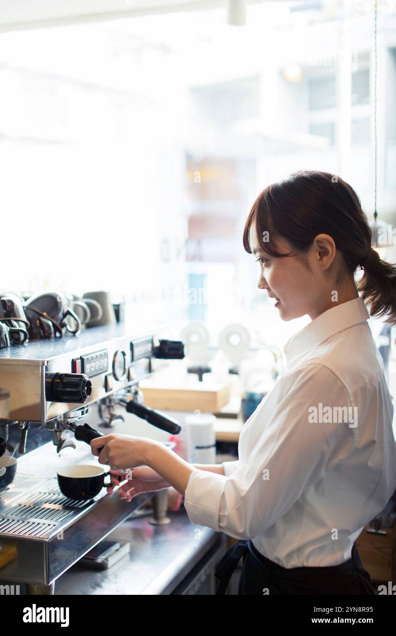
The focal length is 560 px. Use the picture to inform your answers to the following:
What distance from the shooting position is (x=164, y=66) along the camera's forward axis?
9.07 feet

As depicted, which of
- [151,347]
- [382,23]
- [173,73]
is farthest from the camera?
[173,73]

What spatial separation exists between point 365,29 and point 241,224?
991mm

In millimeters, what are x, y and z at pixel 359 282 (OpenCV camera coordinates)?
(306, -67, 1072)

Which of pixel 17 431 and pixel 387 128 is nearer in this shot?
pixel 17 431

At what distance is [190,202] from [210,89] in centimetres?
56

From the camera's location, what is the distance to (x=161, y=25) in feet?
8.60

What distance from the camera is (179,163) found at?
286 cm

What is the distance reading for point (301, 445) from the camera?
2.77 feet

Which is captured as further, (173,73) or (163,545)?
(173,73)

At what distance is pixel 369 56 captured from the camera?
2.46m

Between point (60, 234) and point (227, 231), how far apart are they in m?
0.84

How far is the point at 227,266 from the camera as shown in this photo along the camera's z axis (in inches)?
109

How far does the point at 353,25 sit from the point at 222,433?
1847mm

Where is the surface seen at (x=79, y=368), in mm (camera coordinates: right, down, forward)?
(-216, 91, 1027)

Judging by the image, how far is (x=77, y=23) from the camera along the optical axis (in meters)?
1.68

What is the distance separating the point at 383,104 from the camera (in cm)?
241

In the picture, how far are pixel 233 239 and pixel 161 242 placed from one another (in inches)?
14.7

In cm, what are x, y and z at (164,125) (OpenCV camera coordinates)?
(-17, -98, 286)

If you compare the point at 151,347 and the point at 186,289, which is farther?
the point at 186,289

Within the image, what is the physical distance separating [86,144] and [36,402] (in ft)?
7.04

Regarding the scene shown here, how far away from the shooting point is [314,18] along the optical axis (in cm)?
242

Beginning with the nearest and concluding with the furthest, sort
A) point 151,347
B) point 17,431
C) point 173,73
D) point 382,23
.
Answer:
point 17,431 < point 151,347 < point 382,23 < point 173,73
